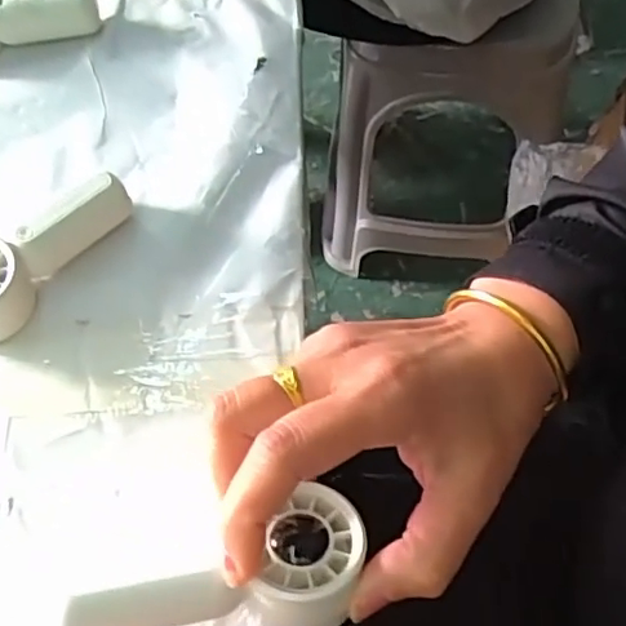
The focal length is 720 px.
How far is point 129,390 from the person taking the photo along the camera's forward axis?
1.122 feet

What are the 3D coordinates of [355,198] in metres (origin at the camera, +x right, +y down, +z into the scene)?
(0.065, -0.176, 1.103)

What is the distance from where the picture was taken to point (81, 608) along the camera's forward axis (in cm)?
24.2

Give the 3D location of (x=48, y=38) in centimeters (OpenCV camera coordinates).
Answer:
(-17.0, -17.7, 45.3)

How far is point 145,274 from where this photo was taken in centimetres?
37.1

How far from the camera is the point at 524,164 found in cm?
90.3

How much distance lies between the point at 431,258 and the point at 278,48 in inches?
29.52

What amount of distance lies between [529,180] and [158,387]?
0.68 metres

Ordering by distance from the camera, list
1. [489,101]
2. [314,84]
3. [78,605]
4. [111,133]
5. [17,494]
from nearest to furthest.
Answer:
[78,605] < [17,494] < [111,133] < [489,101] < [314,84]

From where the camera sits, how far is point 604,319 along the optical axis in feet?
1.00

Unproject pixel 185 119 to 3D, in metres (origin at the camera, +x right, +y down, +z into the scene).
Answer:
(-0.076, -0.116, 0.426)

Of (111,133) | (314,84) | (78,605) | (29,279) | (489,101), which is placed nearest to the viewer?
(78,605)

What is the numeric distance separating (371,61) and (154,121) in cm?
52.2

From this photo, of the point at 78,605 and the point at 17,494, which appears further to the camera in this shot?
the point at 17,494

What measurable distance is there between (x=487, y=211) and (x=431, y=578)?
1153 millimetres

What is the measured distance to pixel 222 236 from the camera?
37.8 centimetres

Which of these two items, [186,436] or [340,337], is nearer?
[340,337]

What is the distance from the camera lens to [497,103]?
35.76 inches

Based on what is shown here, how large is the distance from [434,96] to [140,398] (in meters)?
0.68

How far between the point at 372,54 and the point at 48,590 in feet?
2.42

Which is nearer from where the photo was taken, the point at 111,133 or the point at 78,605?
the point at 78,605

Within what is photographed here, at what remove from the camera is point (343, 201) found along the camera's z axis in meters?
1.11

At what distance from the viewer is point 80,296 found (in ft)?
1.20
